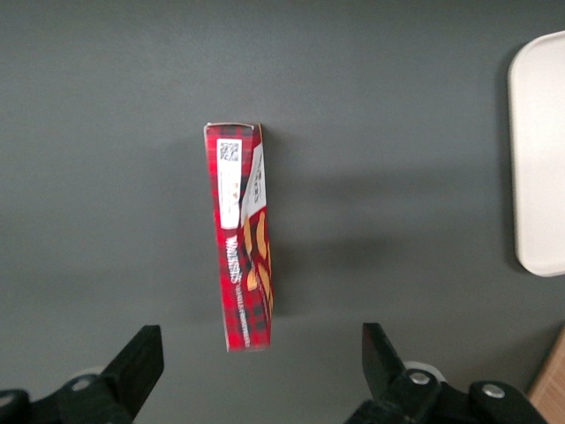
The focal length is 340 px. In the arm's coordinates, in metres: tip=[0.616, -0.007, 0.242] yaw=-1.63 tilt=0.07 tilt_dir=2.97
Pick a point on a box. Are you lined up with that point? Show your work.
Box: pixel (240, 239)
Where the gripper would land: (274, 212)
Error right in the picture ≈ -0.027 m
Error up in the picture ≈ -0.001 m
Picture right, in the arm's axes = (cos(yaw), sin(yaw)) = (cos(-1.63), sin(-1.63)) = (-0.059, -0.998)
Picture up, in the arm's axes = (-sin(yaw), cos(yaw)) = (0.998, -0.059)
Move = error right × picture right + error up × picture up = -0.027 × (-0.059, -0.998) + (-0.001) × (0.998, -0.059) = (0.001, 0.027) m
Target = tip + move = (0.616, -0.007) + (0.001, 0.027) = (0.617, 0.020) m
Length of the move = √(0.001² + 0.027²) = 0.027 m
Lined up (within 0.02 m)? 0.027 ≥ 0.02, so no
